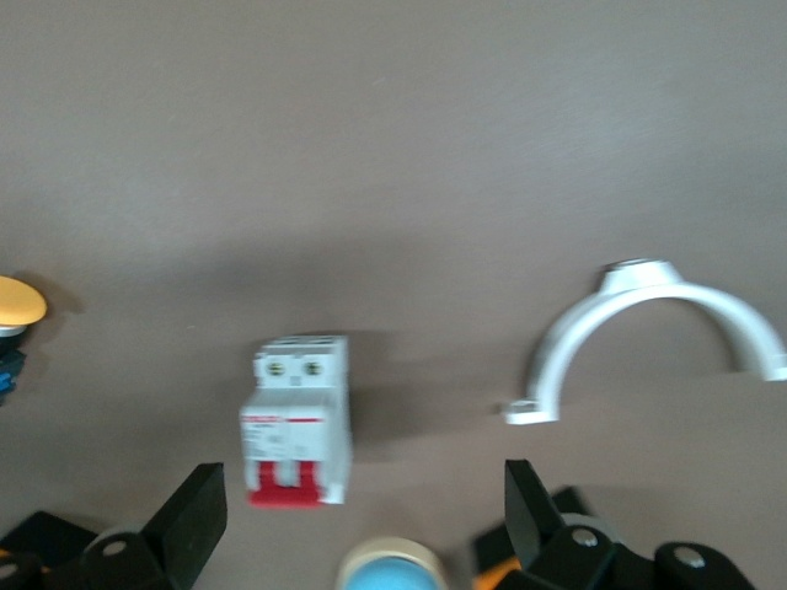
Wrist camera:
Tearing strips off a print of this image starting at its top, which of the white curved clip at column 632, row 282 or the breaker at column 296, row 414 is torn away first? Format: JSON
Answer:
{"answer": "the white curved clip"}
If the breaker at column 296, row 414 tows the white curved clip at column 632, row 282 behind it, which way is the pair heading in the image, left or right? Format: JSON
Answer:
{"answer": "left"}
To push the white curved clip at column 632, row 282 toward the breaker at column 296, row 414, should I put my hand on the right or left side of the white curved clip at column 632, row 282, as seen from the camera? Format: JSON
Answer:
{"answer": "right"}
